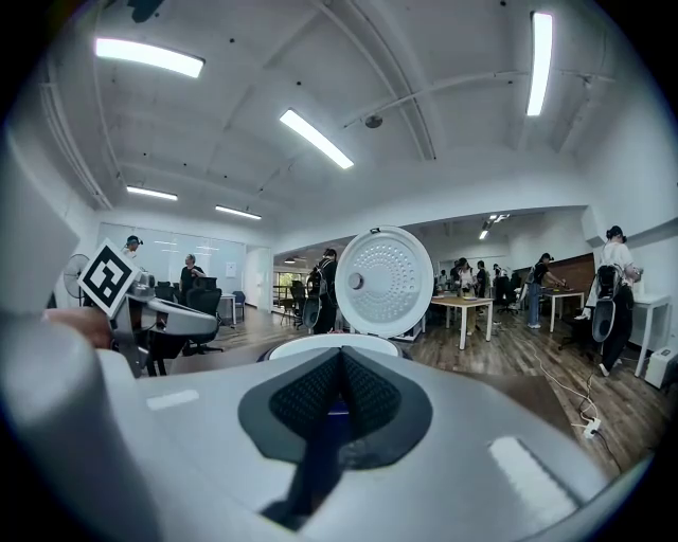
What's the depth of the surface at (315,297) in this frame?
~226.6 cm.
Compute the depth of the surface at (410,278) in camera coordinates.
~33.9 cm.
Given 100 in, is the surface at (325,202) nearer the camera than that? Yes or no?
No.
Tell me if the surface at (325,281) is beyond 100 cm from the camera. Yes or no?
Yes.
